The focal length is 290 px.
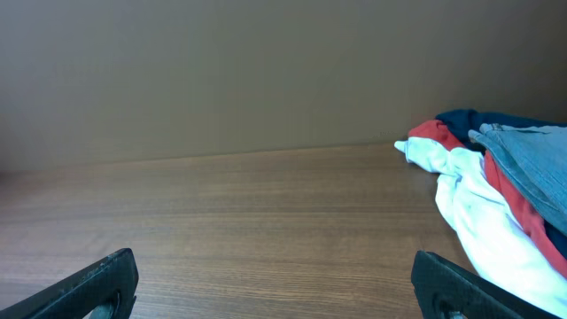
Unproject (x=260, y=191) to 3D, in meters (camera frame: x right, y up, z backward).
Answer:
(-0.036, -0.058, -0.503)

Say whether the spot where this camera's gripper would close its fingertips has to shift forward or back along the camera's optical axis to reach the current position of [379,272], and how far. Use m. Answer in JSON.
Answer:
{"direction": "forward", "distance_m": 0.214}

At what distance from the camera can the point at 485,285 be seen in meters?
0.068

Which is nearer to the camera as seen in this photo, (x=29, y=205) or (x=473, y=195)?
(x=473, y=195)

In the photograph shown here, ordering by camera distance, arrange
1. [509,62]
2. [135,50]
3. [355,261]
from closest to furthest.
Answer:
1. [355,261]
2. [509,62]
3. [135,50]

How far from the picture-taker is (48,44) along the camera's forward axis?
2.067 feet

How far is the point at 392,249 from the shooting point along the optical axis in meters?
0.335

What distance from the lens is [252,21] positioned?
532mm

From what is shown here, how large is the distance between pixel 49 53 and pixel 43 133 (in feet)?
0.766

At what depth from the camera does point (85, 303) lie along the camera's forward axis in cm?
6.9

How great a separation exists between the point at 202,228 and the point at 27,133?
679 mm

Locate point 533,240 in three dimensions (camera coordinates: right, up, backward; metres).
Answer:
(0.238, -0.077, -0.267)

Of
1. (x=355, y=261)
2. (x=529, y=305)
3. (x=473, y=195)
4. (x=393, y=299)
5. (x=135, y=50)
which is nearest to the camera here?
(x=529, y=305)

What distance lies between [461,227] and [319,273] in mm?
174

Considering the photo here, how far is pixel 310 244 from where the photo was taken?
36.6 centimetres

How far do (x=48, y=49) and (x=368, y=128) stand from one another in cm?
72.4

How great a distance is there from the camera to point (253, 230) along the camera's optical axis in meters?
0.409

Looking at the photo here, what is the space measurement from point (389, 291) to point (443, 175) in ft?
0.747

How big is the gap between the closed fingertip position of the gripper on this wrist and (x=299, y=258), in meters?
0.267

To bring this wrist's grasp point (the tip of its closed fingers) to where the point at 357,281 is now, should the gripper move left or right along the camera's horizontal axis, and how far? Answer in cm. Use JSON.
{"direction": "right", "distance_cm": 8.2}

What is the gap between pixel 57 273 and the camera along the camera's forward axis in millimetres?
397

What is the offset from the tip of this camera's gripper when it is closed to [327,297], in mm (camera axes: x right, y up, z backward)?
(48, -107, -197)

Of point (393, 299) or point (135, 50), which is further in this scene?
point (135, 50)

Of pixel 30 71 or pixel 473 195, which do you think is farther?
pixel 30 71

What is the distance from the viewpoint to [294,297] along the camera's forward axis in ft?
0.980

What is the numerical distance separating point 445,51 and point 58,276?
69.7 cm

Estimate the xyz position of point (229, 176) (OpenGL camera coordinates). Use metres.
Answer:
(-0.104, -0.036, -0.576)
